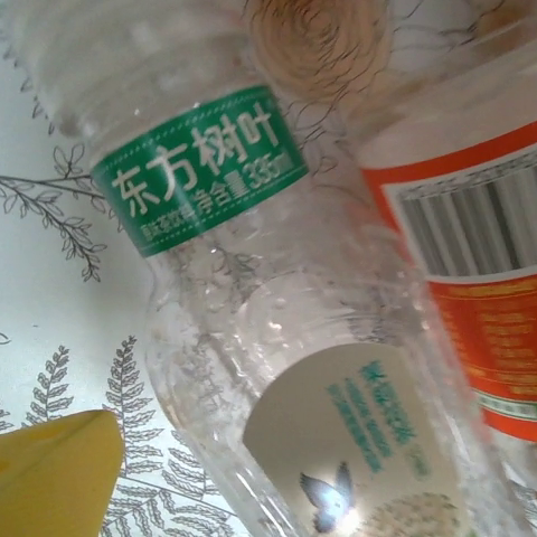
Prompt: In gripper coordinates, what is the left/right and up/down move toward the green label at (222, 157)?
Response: You'd move 1.9cm to the left and 5.7cm up.

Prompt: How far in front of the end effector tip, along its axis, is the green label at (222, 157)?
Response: 0.6cm.

